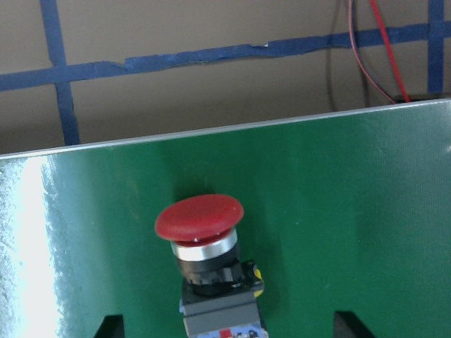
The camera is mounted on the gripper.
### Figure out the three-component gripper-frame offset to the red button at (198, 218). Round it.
Left 1 centimetre, up 5 centimetres, forward 0 centimetres.

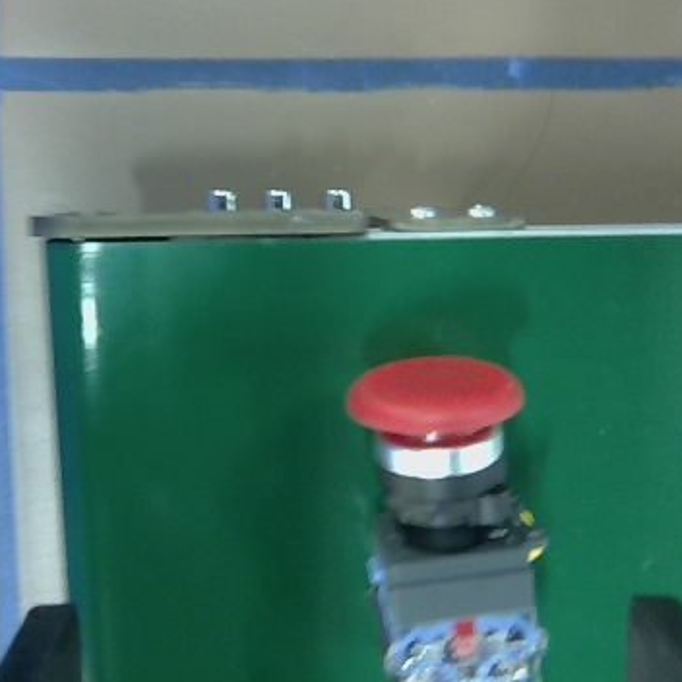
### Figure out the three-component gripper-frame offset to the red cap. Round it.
Right 3 centimetres, up 3 centimetres, forward 5 centimetres.

